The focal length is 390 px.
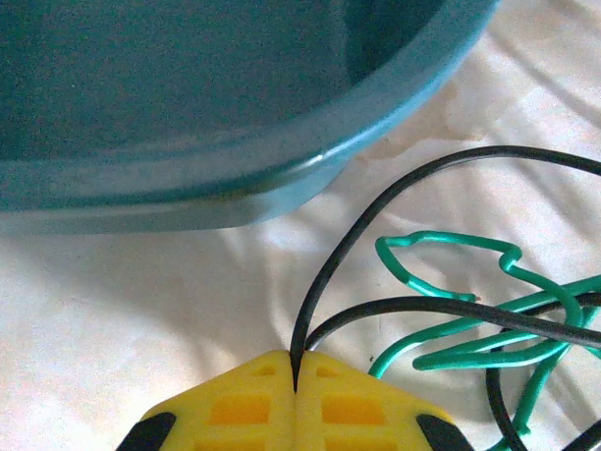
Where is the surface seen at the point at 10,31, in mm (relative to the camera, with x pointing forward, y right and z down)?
(118, -90, -60)

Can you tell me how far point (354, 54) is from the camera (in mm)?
116

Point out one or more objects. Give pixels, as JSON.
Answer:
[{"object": "teal tray", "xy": [279, 165]}]

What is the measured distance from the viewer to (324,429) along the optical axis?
0.197 feet

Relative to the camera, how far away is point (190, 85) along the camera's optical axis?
0.114 m

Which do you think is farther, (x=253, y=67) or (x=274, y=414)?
(x=253, y=67)

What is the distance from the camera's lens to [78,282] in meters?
0.103

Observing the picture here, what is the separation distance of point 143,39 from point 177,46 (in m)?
0.011

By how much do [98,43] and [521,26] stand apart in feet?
0.432

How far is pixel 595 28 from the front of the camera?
123 mm

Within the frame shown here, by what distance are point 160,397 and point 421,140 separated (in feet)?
0.328

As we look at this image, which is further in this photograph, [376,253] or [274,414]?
[376,253]

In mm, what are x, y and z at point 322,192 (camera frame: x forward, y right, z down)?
(109, 6, -9)

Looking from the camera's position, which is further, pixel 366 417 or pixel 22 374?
pixel 22 374

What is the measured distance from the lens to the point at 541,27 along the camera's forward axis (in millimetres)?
123

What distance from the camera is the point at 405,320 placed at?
102mm

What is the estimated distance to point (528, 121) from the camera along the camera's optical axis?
115 mm

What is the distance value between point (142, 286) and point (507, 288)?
0.322 feet
